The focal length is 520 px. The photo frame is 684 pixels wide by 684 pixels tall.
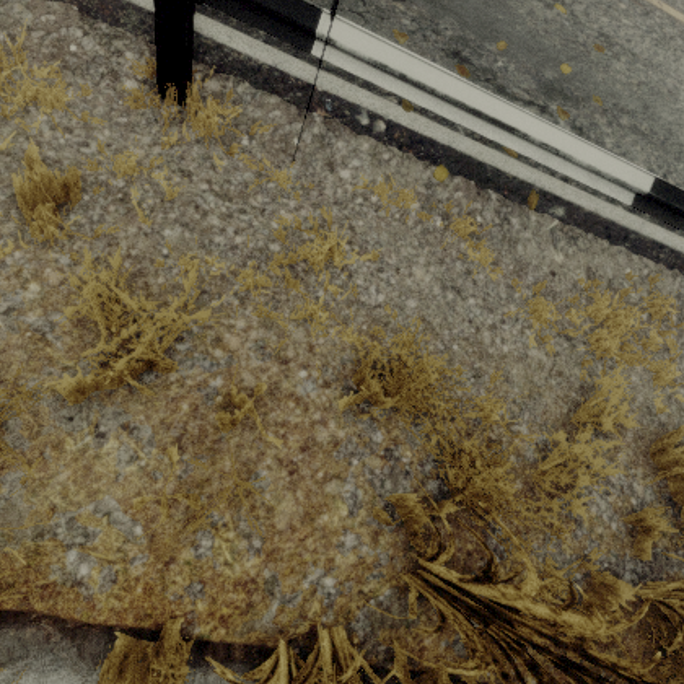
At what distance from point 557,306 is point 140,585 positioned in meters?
3.35

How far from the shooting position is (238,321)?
3245 mm

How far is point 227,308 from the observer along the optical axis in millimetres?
3257

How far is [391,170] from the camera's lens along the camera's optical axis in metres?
4.02

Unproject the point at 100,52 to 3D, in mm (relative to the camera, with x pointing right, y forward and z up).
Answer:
(-1588, 3709, 1936)

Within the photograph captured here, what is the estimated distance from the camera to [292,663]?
105 inches

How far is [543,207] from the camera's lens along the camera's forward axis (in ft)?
14.1

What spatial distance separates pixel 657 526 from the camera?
3.26 meters

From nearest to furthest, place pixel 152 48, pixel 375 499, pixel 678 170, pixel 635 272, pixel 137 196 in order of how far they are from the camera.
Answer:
pixel 375 499 < pixel 137 196 < pixel 152 48 < pixel 635 272 < pixel 678 170

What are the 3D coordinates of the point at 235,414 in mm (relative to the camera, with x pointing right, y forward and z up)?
(-579, 3023, -408)

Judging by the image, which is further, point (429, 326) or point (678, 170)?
point (678, 170)

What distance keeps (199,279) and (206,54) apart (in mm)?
1787

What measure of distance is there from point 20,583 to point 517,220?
3.96 metres

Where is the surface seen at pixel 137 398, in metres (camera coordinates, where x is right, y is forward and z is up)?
(-1.06, 2.92, -0.30)

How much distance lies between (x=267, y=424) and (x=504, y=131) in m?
2.57

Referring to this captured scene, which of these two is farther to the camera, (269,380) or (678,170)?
(678,170)

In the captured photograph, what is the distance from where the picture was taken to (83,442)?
9.15 ft

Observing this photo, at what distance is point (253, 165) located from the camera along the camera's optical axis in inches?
145

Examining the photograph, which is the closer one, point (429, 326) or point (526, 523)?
point (526, 523)

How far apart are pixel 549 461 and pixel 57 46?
4160mm

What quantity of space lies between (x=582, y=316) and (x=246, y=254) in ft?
8.67

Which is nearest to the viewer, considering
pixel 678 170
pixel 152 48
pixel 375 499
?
pixel 375 499

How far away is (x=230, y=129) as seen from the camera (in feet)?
12.2
